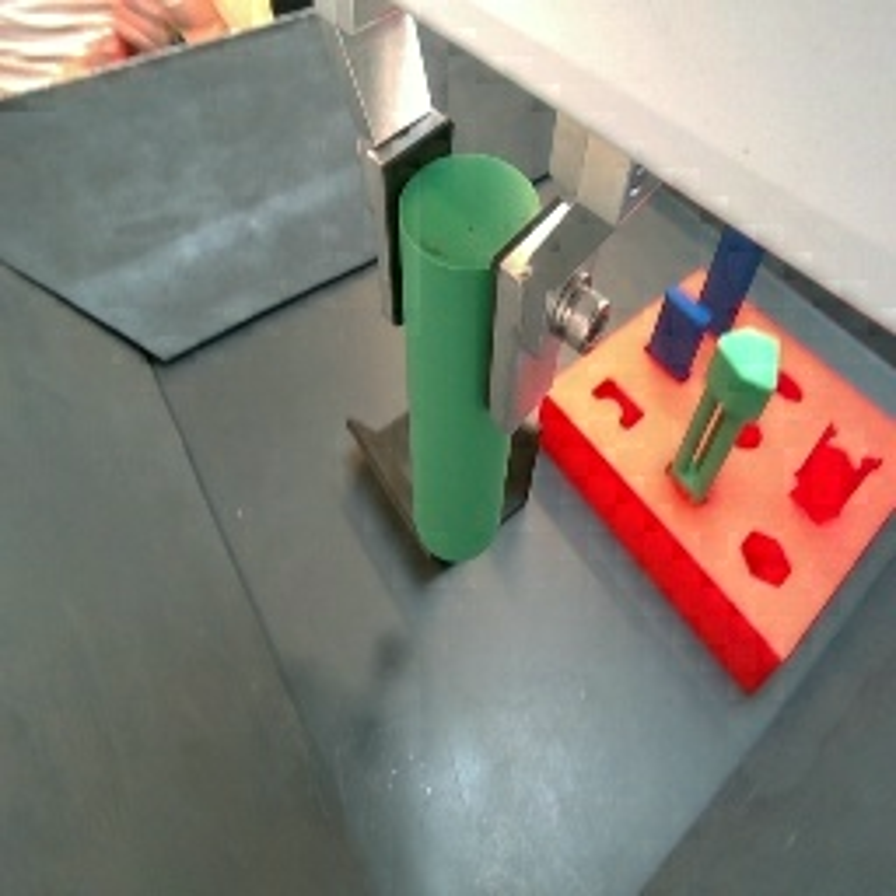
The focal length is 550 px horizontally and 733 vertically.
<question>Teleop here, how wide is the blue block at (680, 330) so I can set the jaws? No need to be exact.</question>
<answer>4 cm</answer>
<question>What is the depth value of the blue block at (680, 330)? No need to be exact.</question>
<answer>46 cm</answer>
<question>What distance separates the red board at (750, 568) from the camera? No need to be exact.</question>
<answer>43 cm</answer>
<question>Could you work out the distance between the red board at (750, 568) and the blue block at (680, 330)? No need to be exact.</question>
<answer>16 cm</answer>
